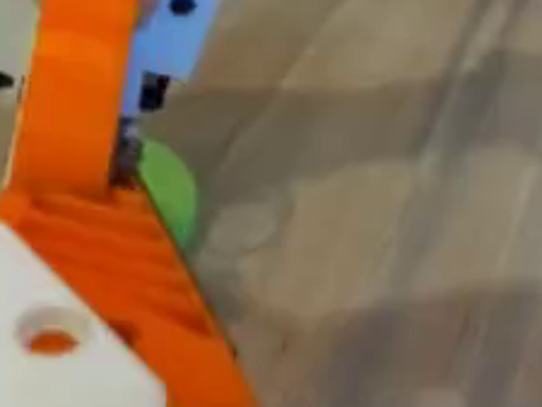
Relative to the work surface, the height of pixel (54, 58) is 198 mm.
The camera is 290 mm above the work surface.
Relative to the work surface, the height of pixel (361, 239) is 0 mm.
